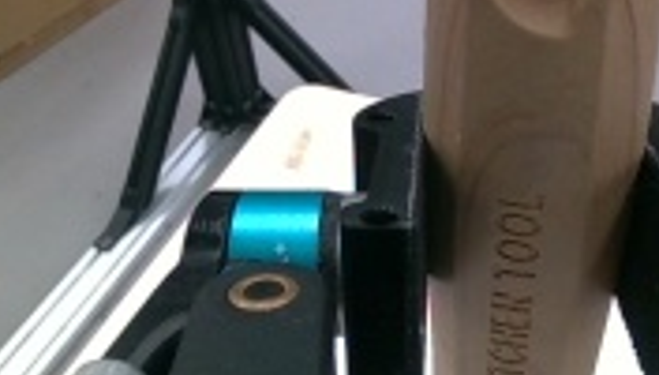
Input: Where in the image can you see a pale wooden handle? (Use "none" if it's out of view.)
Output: x=541, y=84
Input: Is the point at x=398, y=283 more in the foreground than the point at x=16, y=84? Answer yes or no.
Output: Yes
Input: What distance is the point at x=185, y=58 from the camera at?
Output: Approximately 54.4 inches
